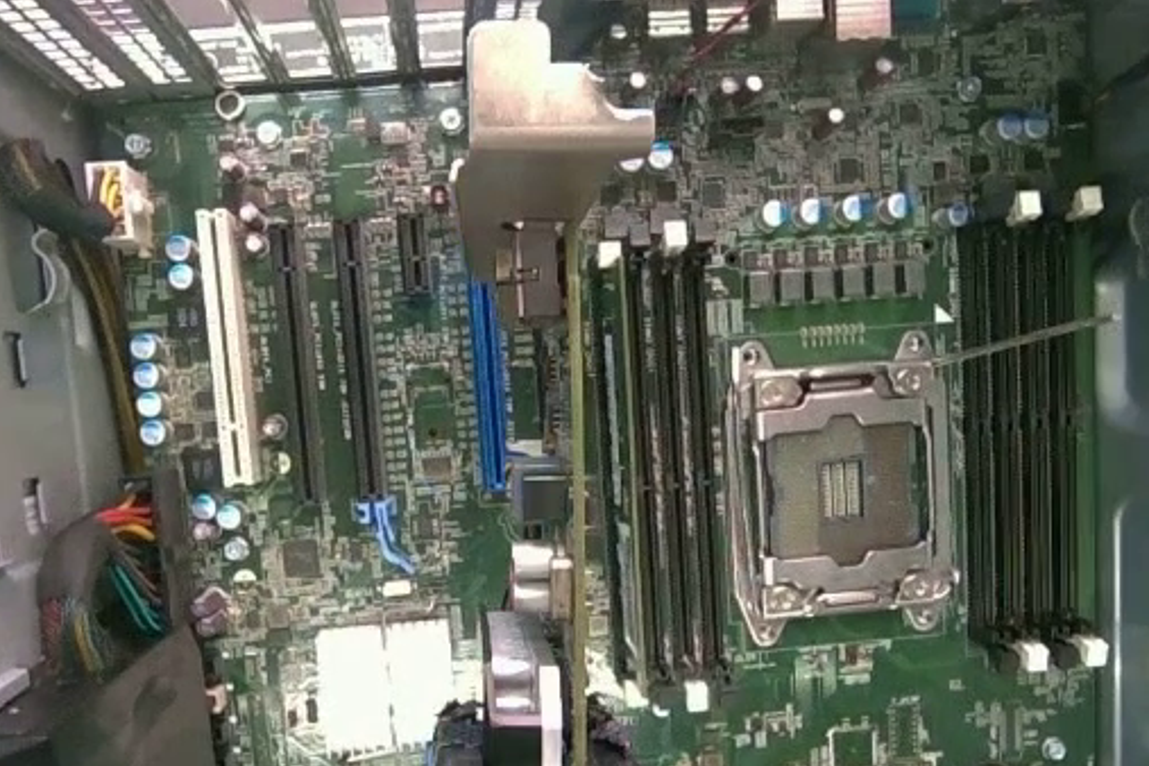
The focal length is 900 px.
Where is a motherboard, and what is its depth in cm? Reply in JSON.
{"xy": [841, 565], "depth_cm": 30.2}
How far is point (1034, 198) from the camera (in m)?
0.277
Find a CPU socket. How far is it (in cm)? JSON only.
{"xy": [837, 449], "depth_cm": 29.8}
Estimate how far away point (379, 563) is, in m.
0.298
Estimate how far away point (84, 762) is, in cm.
19.3
